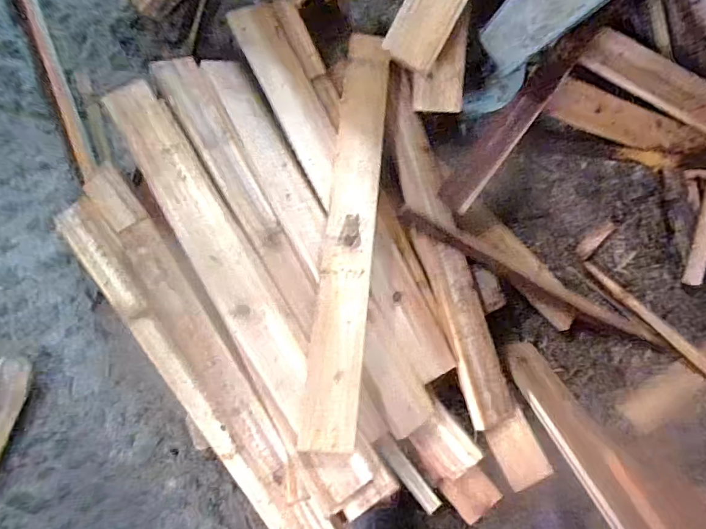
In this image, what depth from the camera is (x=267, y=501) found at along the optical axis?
0.543 metres

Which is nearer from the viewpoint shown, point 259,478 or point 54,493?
point 259,478

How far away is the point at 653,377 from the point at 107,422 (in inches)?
32.61

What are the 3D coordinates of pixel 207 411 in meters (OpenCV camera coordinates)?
(-0.175, 0.179, 0.560)

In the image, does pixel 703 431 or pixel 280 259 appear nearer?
pixel 280 259

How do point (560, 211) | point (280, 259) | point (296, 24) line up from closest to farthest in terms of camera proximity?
point (280, 259), point (296, 24), point (560, 211)

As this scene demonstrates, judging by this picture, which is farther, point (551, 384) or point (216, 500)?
point (216, 500)

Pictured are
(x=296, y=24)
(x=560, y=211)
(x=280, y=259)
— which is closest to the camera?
(x=280, y=259)

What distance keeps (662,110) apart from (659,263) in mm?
228

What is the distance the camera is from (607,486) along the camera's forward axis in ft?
1.386

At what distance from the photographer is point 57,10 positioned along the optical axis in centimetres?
56.0

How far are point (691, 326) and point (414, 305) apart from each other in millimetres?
487

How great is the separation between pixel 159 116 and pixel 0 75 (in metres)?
0.237

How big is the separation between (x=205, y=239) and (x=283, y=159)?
0.134 meters

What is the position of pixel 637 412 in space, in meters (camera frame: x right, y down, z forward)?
(0.450, 0.234, 0.676)

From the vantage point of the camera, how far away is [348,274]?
46.3 centimetres

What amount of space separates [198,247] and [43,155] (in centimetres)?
30.5

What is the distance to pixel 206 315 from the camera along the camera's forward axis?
533 millimetres

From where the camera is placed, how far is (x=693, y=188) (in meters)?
0.624

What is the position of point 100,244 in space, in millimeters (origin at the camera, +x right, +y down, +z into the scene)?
(-308, -25, 575)

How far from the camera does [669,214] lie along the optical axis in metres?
0.640

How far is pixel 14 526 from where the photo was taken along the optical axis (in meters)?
0.673

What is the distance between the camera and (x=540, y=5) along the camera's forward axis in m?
0.391
